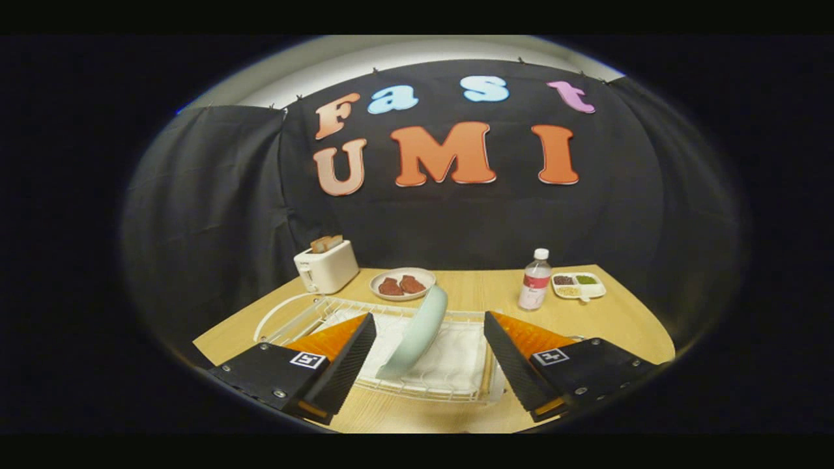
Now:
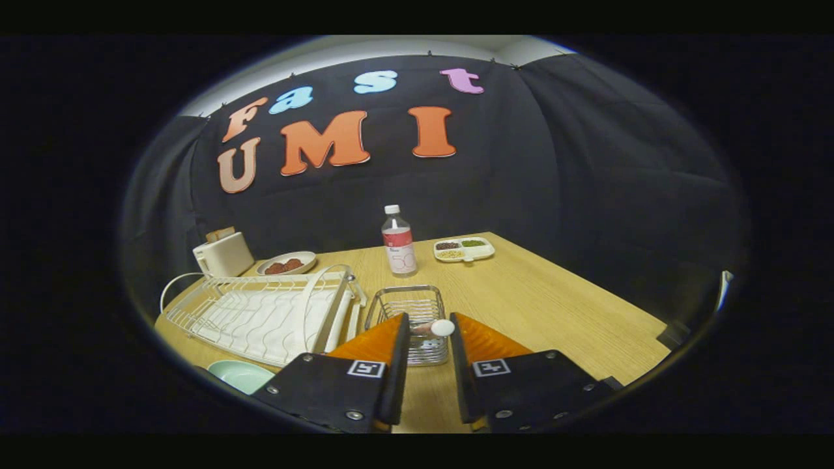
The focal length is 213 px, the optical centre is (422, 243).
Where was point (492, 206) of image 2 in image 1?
[602, 238]
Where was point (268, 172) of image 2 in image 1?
[377, 179]
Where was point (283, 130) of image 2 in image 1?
[393, 134]
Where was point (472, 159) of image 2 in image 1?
[591, 189]
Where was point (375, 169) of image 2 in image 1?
[498, 189]
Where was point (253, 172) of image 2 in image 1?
[361, 177]
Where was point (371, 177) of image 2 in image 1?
[493, 198]
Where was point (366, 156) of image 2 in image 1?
[492, 176]
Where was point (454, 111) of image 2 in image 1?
[575, 133]
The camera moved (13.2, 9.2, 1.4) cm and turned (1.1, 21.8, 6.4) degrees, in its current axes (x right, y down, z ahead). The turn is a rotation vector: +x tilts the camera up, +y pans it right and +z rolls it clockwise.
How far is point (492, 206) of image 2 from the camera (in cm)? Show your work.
Match in image 1: (602, 238)
Lens distortion: too large to triangulate
Depth ≈ 77.3 cm
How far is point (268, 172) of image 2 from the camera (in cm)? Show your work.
Match in image 1: (377, 179)
Lens distortion: too large to triangulate
Depth ≈ 60.2 cm
